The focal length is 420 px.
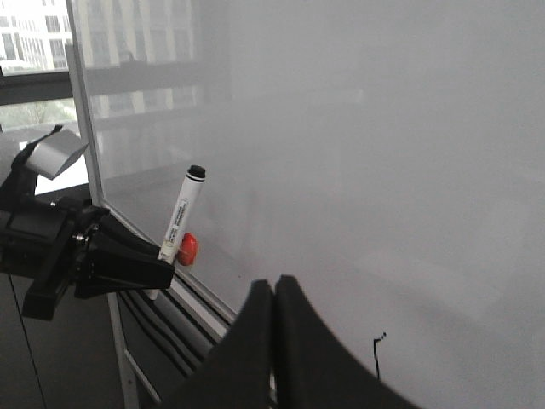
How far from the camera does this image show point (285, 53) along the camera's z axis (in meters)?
0.34

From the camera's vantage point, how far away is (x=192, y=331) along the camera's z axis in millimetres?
630

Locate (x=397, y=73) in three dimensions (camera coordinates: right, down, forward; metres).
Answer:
(0.076, -0.077, 0.264)

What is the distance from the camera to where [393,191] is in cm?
29.4

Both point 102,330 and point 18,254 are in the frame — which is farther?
point 102,330

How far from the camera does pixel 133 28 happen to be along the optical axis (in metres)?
0.55

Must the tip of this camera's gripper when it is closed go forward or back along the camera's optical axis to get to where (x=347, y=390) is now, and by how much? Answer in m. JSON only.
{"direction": "back", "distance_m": 0.053}

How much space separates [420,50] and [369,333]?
0.23 m

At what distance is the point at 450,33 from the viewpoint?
23.2 cm

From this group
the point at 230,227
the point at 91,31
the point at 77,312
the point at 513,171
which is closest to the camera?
the point at 513,171

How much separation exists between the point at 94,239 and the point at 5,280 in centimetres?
65.3

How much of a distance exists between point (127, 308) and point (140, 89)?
482 mm

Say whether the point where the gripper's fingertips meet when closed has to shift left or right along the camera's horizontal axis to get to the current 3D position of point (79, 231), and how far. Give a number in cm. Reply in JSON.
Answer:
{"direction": "left", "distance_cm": 15.3}

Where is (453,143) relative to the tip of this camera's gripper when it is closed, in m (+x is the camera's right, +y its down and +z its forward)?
(0.105, -0.063, 0.132)

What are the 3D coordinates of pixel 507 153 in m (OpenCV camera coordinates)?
(0.126, -0.023, 0.228)

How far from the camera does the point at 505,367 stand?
0.879 ft

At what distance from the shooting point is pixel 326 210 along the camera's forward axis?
35.6cm

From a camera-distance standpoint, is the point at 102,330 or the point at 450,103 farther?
the point at 102,330

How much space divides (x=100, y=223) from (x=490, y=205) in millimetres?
290

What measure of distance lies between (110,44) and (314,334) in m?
0.64

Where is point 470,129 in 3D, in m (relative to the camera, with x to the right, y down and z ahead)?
(0.111, -0.037, 0.239)

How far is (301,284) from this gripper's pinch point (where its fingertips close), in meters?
0.29

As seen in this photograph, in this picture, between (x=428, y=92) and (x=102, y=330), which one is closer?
(x=428, y=92)

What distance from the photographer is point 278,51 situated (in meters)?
0.34

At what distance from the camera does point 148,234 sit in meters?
0.69

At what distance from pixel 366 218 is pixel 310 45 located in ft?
0.45

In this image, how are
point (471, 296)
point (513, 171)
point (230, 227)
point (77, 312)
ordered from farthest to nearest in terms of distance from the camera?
point (77, 312), point (230, 227), point (471, 296), point (513, 171)
